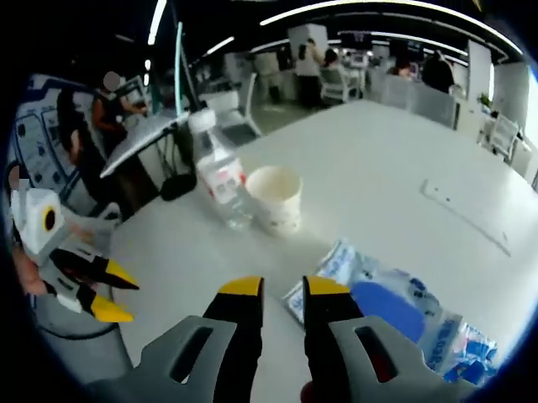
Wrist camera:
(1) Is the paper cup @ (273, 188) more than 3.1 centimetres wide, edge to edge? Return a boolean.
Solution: True
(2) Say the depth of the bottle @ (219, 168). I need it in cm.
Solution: 19.7 centimetres from the camera.
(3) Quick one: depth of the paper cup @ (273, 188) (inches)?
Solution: I'd say 9.7 inches.
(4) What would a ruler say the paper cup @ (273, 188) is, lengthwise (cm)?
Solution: Estimated 9.1 centimetres.
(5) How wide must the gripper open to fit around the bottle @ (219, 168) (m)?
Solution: 0.051 metres, roughly.
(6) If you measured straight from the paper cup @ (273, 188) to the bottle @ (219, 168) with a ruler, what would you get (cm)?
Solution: Close to 8.2 centimetres.
